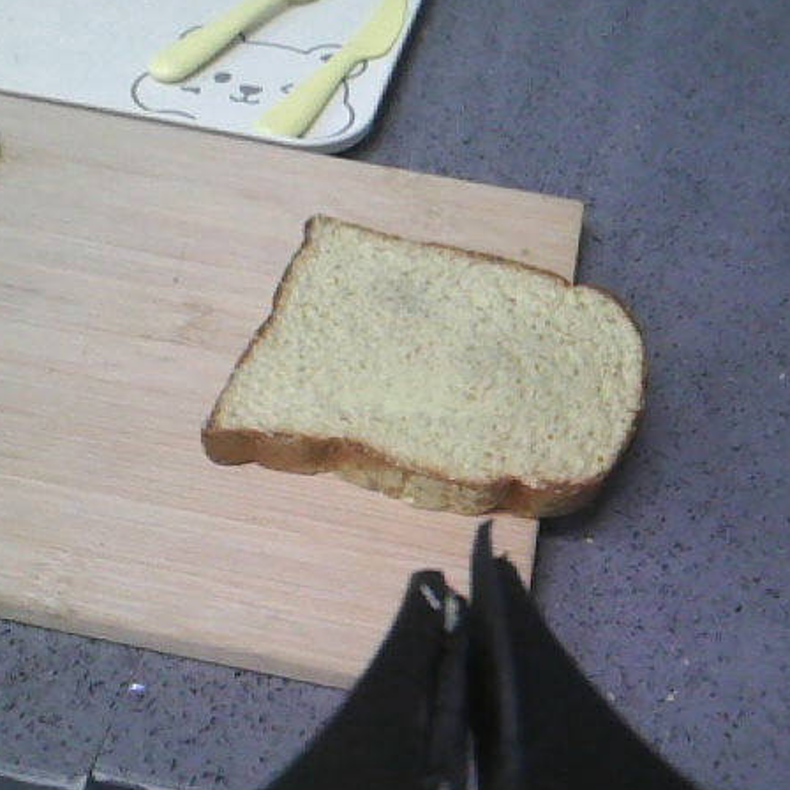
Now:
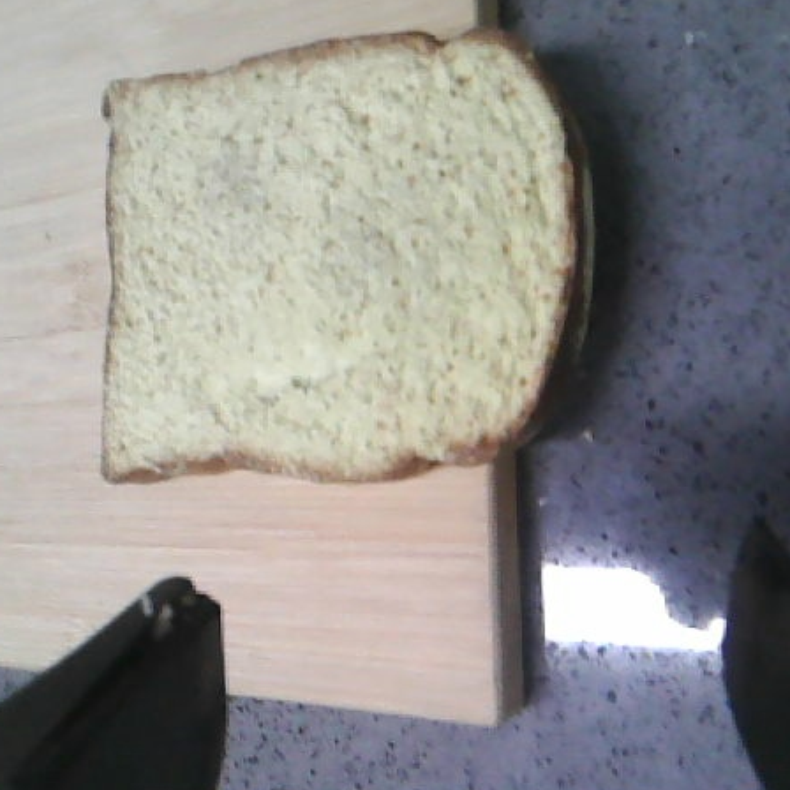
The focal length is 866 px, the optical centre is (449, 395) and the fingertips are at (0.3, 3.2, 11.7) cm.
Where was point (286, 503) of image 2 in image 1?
[347, 507]
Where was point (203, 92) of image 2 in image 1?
[394, 246]
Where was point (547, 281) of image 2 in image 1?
[624, 413]
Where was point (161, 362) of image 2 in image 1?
[300, 370]
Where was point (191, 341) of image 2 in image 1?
[334, 366]
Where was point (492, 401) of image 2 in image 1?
[577, 463]
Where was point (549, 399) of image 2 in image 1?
[607, 480]
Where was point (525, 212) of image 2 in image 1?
[613, 376]
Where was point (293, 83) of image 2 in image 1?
[466, 266]
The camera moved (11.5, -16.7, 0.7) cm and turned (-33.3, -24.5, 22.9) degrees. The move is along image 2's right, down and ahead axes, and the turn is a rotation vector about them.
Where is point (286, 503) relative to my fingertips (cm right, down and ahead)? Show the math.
Same point in image 1: (347, 507)
Lens distortion: small
Corrected for the turn = (347, 507) rotated by (33.3, 24.5, -22.9) degrees = (682, -75)
Parallax in y = -75 - 503 = -578 px
Pixels from centre = -75 - 395 = -470 px
Depth = (focal length * move down - pixels from centre * move ahead) / parallax = (866 * (-16.7) - (-470) * 0.7) / (-578) = (-14462.2 - (-329)) / (-578) = -14133.2 / (-578) = 24.5 cm
Right of the camera = (x - centre x) * depth / focal length = (286 - 449) * 24.5 / 866 = -4.6 cm
Down from the camera = (y - centre y) * depth / focal length = (503 - 395) * 24.5 / 866 = 3.1 cm
Offset = (right, down, depth) - fingertips = (-4.6, 3.1, 24.5) - (0.3, 3.2, 11.7) = (-4.9, -0.1, 12.8) cm
Would closing now pinch that exact spot? no
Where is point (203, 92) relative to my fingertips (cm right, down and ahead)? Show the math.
Same point in image 1: (394, 246)
Lens distortion: small
Corrected for the turn = (394, 246) rotated by (33.3, 24.5, -22.9) degrees = (615, -477)
Parallax in y = -477 - 92 = -569 px
Pixels from centre = -477 - 395 = -872 px
Depth = (focal length * move down - pixels from centre * move ahead) / parallax = (866 * (-16.7) - (-872) * 0.7) / (-569) = (-14462.2 - (-610.4)) / (-569) = -13851.8 / (-569) = 24.3 cm
Right of the camera = (x - centre x) * depth / focal length = (203 - 449) * 24.3 / 866 = -6.9 cm
Down from the camera = (y - centre y) * depth / focal length = (92 - 395) * 24.3 / 866 = -8.5 cm
Offset = (right, down, depth) - fingertips = (-6.9, -8.5, 24.3) - (0.3, 3.2, 11.7) = (-7.2, -11.7, 12.6) cm
Would closing now pinch that exact spot? no
